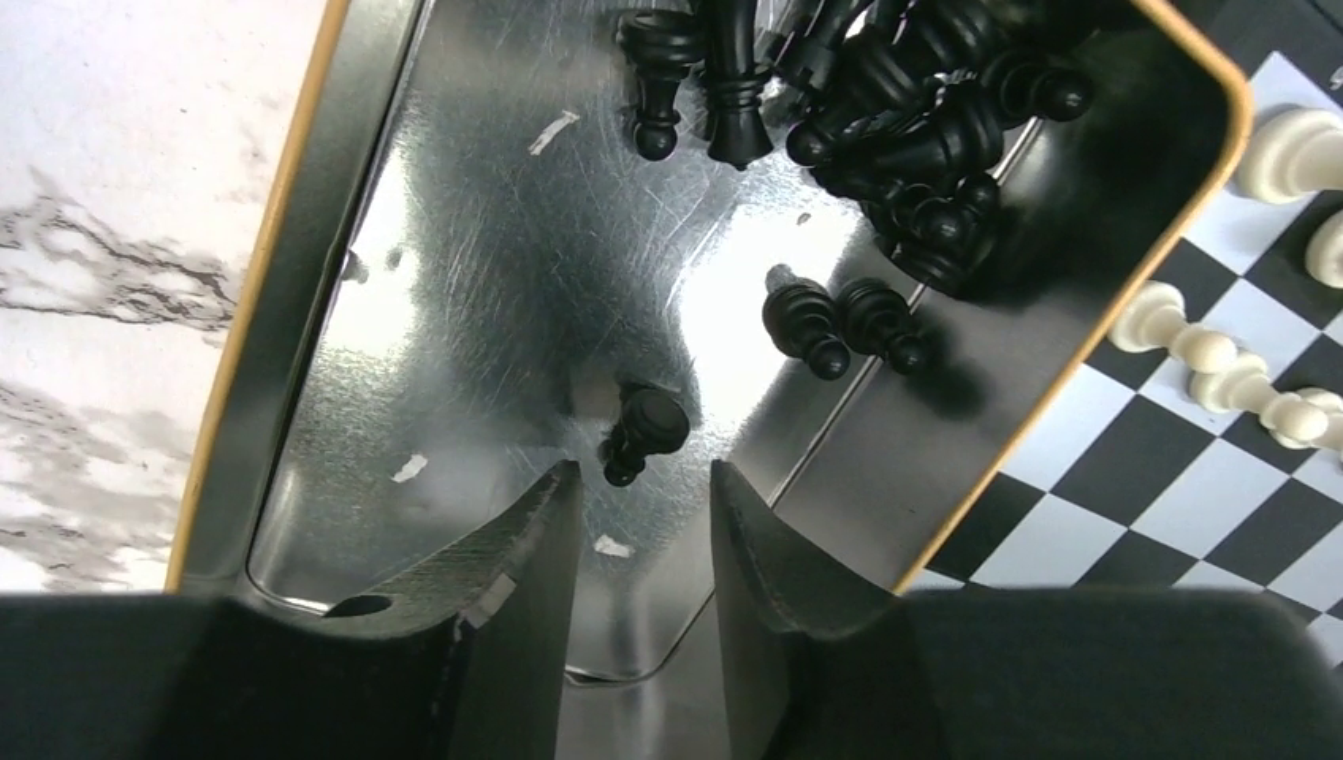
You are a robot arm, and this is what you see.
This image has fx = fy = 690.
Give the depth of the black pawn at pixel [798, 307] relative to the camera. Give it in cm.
Around 15 cm
